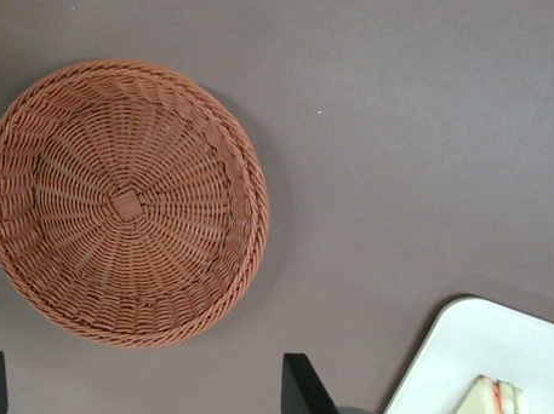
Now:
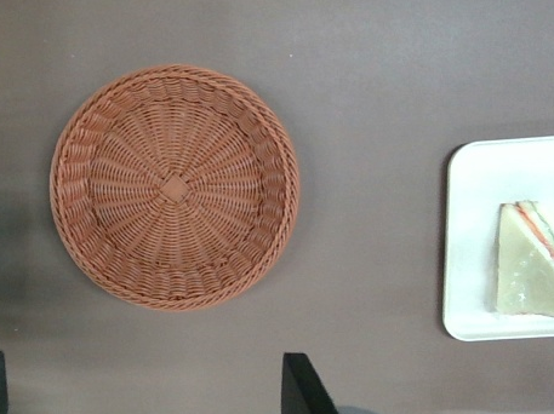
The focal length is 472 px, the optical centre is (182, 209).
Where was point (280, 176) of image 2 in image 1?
[243, 244]
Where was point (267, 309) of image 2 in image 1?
[179, 366]
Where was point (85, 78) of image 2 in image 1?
[77, 39]
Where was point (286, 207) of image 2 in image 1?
[234, 283]
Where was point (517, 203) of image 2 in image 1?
[497, 383]
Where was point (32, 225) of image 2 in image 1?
out of view
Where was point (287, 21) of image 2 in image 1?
[333, 70]
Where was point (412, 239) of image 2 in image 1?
[364, 366]
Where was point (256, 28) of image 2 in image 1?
[293, 63]
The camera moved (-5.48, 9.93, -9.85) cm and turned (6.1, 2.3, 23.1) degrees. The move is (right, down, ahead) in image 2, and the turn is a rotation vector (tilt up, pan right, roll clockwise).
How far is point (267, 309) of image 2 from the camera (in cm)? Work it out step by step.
Match in image 1: (179, 366)
Lens distortion: small
Corrected for the turn = (179, 366) rotated by (-6.1, -2.3, -23.1) degrees = (235, 414)
Disparity in y = 414 - 309 = 105 px
Pixels from centre = 414 - 209 = 205 px
Depth = (focal length * move down - pixels from centre * move ahead) / disparity = (472 * 9.93 - 205 * (-9.85)) / 105 = (4686.96 - (-2019.25)) / 105 = 6706.21 / 105 = 63.9 cm
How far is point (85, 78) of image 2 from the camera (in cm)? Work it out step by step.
Match in image 1: (77, 39)
Lens distortion: small
Corrected for the turn = (77, 39) rotated by (-6.1, -2.3, -23.1) degrees = (13, 148)
Disparity in x = 13 - 85 = -72 px
Pixels from centre = 13 - 182 = -169 px
Depth = (focal length * move right - pixels from centre * move ahead) / disparity = (472 * (-5.48) - (-169) * (-9.85)) / (-72) = (-2586.56 - 1664.65) / (-72) = -4251.21 / (-72) = 59.0 cm
